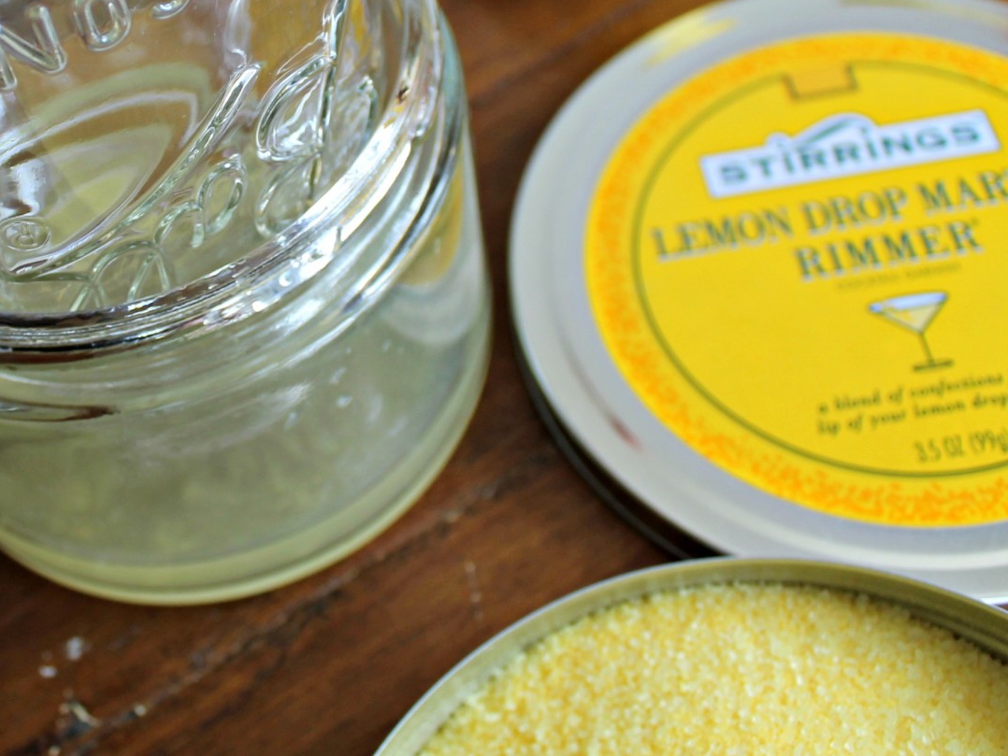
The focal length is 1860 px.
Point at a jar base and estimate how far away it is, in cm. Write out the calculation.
Position in the image: (263, 558)
Endpoints: (21, 565), (477, 409)
Apparent span = √((477 − 21)² + (565 − 409)²) = 482 px
Physical span ≈ 6.9 cm
Depth = focal length × physical span ÷ apparent span = 1860 × 6.9 ÷ 482 = 26.6 cm
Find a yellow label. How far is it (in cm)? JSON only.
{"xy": [897, 280], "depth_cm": 27.8}
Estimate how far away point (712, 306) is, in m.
0.28
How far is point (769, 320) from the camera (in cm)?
27.7
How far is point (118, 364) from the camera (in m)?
0.24
